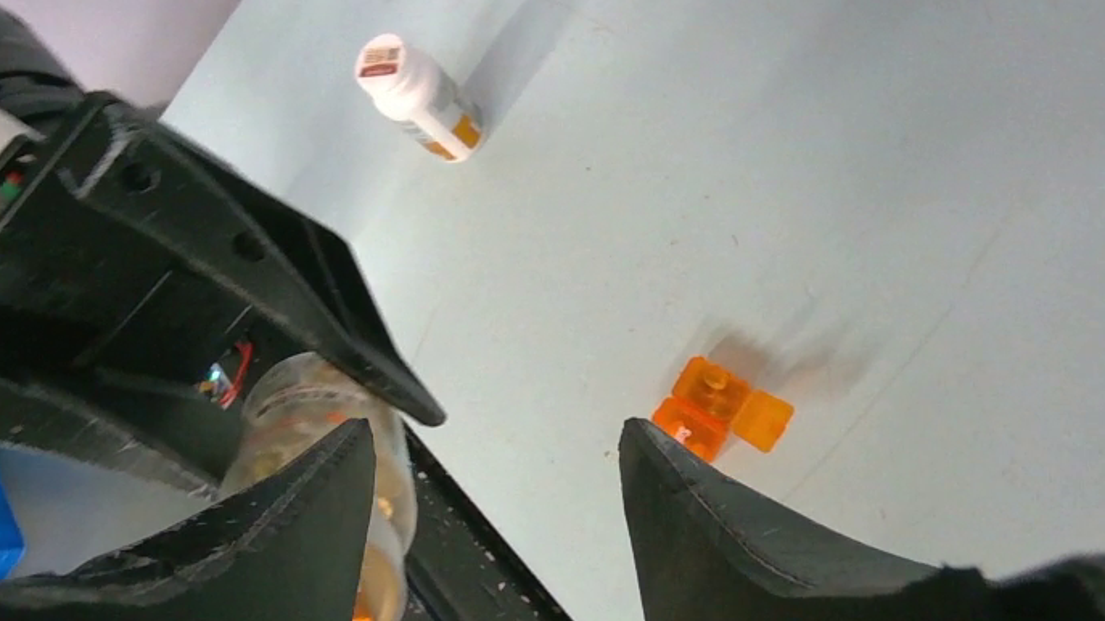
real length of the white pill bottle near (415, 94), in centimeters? 10.7 cm
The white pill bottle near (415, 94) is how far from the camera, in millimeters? 452 mm
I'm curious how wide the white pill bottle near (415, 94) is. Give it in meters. 0.045 m
